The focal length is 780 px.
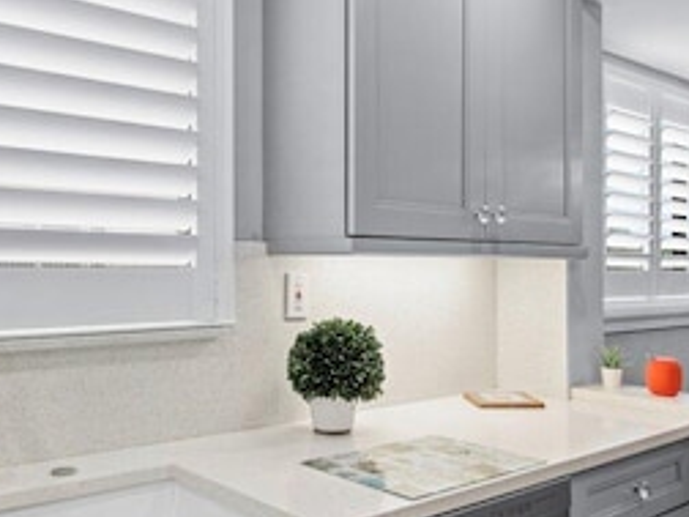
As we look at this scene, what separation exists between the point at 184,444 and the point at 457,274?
115 cm

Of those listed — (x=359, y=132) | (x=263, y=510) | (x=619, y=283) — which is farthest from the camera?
(x=619, y=283)

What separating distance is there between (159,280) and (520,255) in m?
1.03

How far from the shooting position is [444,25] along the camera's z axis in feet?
6.64

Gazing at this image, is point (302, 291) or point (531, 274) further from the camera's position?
point (531, 274)

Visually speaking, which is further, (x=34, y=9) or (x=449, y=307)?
(x=449, y=307)

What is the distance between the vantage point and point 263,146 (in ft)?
6.67

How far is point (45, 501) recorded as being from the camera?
148 centimetres

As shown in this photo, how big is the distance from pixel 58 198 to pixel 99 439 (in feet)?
1.80

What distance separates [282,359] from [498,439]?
0.60m

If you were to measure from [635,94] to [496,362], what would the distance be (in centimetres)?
146

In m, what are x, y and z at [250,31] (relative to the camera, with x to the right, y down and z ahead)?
(-0.25, -0.59, 2.02)

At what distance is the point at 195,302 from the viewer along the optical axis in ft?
6.17

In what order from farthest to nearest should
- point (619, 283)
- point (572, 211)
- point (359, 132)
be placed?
point (619, 283) → point (572, 211) → point (359, 132)

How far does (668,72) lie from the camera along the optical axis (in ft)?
11.7

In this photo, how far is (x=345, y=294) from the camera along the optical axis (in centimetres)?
227

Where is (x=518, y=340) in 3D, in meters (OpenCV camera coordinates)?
(0.58, 0.28, 2.67)

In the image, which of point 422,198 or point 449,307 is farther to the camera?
point 449,307

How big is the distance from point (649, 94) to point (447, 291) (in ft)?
5.22

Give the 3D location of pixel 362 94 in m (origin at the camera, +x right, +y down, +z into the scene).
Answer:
(0.04, -0.38, 1.84)

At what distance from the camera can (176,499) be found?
1.65 m

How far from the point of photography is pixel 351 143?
182cm

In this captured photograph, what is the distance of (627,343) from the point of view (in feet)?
10.8
